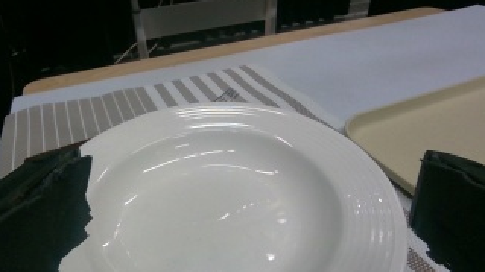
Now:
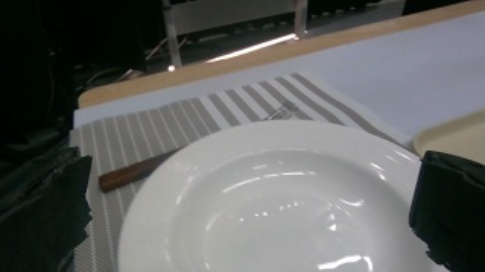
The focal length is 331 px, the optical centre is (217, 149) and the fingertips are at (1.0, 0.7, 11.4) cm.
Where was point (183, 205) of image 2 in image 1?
[102, 184]
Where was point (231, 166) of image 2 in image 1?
[158, 146]
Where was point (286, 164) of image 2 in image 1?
[215, 144]
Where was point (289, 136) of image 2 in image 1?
[220, 116]
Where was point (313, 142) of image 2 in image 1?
[243, 121]
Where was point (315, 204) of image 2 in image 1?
[240, 182]
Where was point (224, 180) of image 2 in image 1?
[147, 160]
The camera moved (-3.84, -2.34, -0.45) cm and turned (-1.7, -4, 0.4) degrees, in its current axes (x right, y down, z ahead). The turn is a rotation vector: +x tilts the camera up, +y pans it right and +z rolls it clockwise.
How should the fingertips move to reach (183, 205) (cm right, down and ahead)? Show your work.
Match in image 1: (102, 184)
Lens distortion: small
Without the rotation = (102, 184) rotated by (1.7, 4, -0.4) degrees = (128, 174)
Parallax in x = 128 - 183 = -55 px
Pixels from centre = 128 - 217 = -89 px
Depth = (focal length * move right - pixels from centre * move ahead) / parallax = (331 * (-3.84) - (-89) * (-0.45)) / (-55) = (-1271.04 - 40.05) / (-55) = -1311.09 / (-55) = 23.8 cm
Right of the camera = (x - centre x) * depth / focal length = (183 - 217) * 23.8 / 331 = -2.4 cm
Down from the camera = (y - centre y) * depth / focal length = (205 - 149) * 23.8 / 331 = 4.0 cm
From the fingertips = (right, down, depth) - fingertips = (-2.4, 4.0, 23.8) - (1.0, 0.7, 11.4) = (-3.4, 3.3, 12.4) cm
Between the fingers? no
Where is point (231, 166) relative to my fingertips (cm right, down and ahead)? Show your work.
Match in image 1: (158, 146)
Lens distortion: small
Without the rotation = (158, 146) rotated by (1.7, 4, -0.4) degrees = (182, 137)
Parallax in x = 182 - 231 = -49 px
Pixels from centre = 182 - 217 = -35 px
Depth = (focal length * move right - pixels from centre * move ahead) / parallax = (331 * (-3.84) - (-35) * (-0.45)) / (-49) = (-1271.04 - 15.75) / (-49) = -1286.79 / (-49) = 26.3 cm
Right of the camera = (x - centre x) * depth / focal length = (231 - 217) * 26.3 / 331 = 1.1 cm
Down from the camera = (y - centre y) * depth / focal length = (166 - 149) * 26.3 / 331 = 1.4 cm
From the fingertips = (right, down, depth) - fingertips = (1.1, 1.4, 26.3) - (1.0, 0.7, 11.4) = (0.1, 0.7, 14.9) cm
Between the fingers? no
